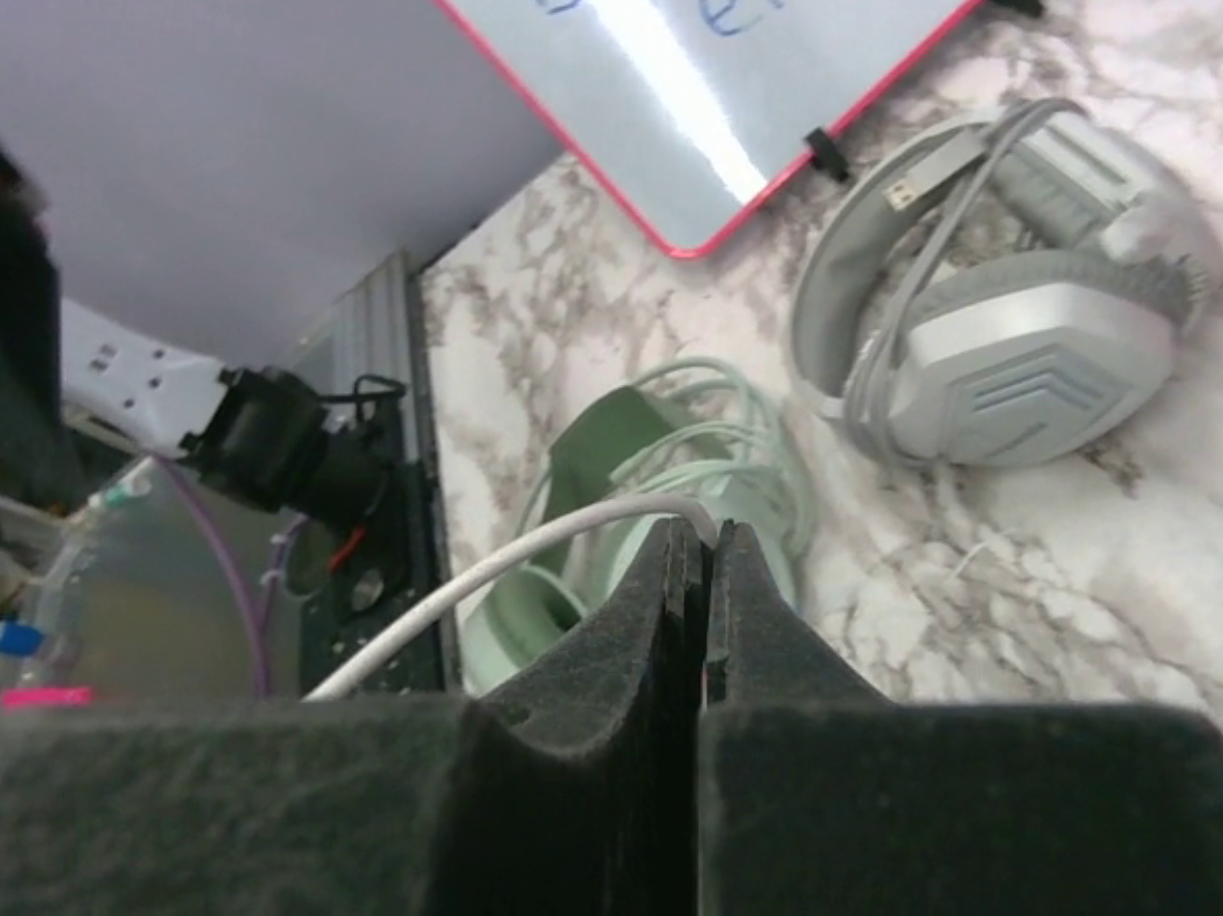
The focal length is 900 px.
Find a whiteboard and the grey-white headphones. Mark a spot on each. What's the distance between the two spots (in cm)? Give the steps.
Whiteboard: pixel (693, 40), depth ≈ 55.8 cm
Grey-white headphones: pixel (1022, 351), depth ≈ 33.4 cm
Gap across the image ≈ 25.1 cm
Depth gap = 55.8 - 33.4 = 22.4 cm
Distance = √(gap across the image² + depth gap²) = √(25.1² + 22.4²) = 33.6 cm
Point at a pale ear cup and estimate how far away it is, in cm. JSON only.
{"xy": [1151, 284], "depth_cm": 34.2}
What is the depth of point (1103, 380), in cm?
33.8
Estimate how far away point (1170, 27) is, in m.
0.49
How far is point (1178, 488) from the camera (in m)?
0.37
